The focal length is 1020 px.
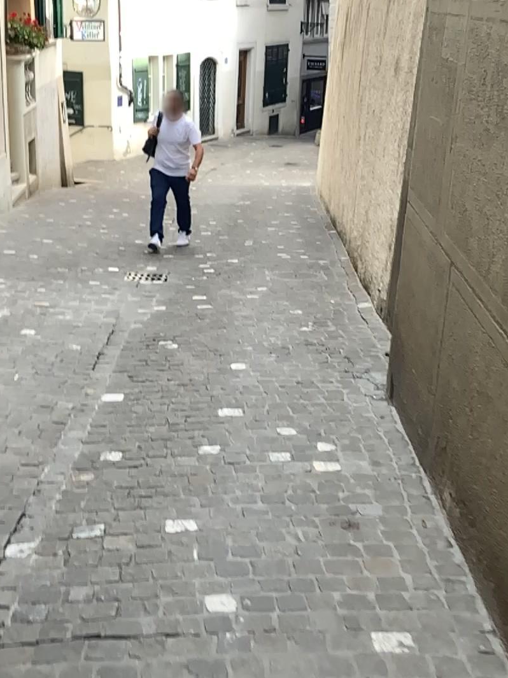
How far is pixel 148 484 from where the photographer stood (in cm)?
378

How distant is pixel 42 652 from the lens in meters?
2.65

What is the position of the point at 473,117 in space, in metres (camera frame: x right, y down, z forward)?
(0.74, -0.75, 3.42)

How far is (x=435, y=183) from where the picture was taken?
417 cm

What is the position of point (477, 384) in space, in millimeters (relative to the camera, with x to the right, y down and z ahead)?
(702, 142, 3211)

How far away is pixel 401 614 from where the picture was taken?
2888 millimetres

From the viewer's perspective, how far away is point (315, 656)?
266cm

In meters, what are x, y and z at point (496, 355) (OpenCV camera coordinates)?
(0.71, 0.05, 2.99)

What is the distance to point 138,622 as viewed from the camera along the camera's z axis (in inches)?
110

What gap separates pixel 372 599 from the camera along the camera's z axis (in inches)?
117

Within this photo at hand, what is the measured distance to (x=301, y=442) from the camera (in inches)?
169

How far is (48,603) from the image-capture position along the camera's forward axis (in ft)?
9.48
